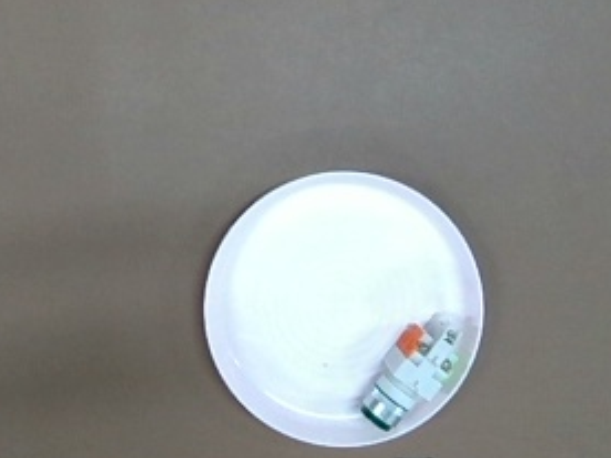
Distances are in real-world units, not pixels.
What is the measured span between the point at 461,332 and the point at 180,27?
278mm

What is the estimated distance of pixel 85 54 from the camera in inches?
22.27

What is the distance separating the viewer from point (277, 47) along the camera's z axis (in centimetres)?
57.7

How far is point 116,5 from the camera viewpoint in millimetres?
564

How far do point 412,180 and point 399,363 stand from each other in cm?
12.3

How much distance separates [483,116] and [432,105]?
35mm

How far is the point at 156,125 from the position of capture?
0.57 m

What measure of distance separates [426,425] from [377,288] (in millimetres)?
102

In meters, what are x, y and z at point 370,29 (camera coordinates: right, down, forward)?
(0.043, -0.135, 0.582)

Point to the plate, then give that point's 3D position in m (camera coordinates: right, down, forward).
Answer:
(304,299), at (-0.002, 0.048, 0.594)

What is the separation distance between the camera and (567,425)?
62.3 cm

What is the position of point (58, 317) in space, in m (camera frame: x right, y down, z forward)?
(-0.171, 0.061, 0.583)

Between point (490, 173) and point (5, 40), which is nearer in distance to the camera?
point (5, 40)

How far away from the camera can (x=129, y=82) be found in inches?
22.46

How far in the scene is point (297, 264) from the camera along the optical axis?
591 mm

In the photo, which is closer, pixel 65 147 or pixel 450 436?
pixel 65 147

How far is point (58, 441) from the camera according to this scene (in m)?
0.59
